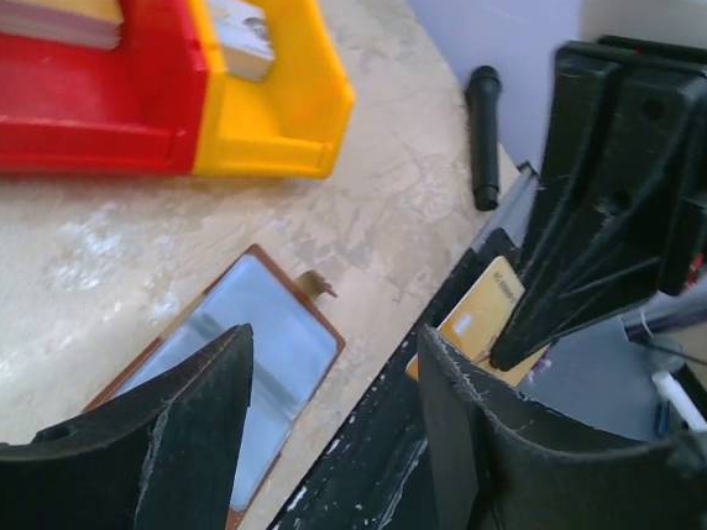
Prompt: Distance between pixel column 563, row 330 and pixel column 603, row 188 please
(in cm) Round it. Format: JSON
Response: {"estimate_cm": 6}

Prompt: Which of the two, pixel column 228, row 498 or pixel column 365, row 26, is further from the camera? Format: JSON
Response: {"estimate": "pixel column 365, row 26"}

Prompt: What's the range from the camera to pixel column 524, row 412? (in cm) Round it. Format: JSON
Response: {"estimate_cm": 8}

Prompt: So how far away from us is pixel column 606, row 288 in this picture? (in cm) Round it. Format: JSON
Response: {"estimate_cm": 21}

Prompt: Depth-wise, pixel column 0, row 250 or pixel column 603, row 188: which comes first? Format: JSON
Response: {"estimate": "pixel column 603, row 188"}

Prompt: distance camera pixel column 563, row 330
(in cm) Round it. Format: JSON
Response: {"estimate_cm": 21}

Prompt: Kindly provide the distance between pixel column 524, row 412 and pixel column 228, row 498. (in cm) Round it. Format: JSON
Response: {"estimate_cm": 8}

